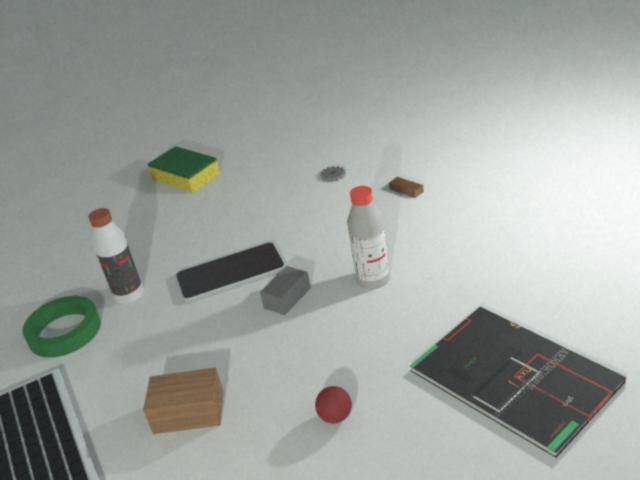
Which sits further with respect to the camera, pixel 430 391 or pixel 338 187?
pixel 338 187

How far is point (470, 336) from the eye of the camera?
3.159ft

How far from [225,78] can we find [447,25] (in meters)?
0.548

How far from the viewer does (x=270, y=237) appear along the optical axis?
1225mm

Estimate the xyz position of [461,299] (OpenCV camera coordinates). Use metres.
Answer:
(0.190, 0.080, 1.036)

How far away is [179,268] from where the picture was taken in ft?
3.912

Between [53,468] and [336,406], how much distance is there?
0.331 meters

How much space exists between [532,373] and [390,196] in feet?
1.495

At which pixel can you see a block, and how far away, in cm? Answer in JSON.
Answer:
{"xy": [285, 290], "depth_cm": 105.6}

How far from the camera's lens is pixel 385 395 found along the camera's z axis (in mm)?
916

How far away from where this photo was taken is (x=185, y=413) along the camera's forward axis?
90.2 centimetres

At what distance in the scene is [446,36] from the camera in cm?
179.5

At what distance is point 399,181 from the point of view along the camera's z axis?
127.8 centimetres

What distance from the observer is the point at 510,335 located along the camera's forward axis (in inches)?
37.56

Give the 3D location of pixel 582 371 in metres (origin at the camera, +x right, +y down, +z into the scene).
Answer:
(0.303, 0.152, 0.889)

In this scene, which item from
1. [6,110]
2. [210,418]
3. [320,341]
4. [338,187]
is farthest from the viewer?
[6,110]

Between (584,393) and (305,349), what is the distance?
0.346 metres

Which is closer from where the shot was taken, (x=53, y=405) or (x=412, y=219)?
(x=53, y=405)
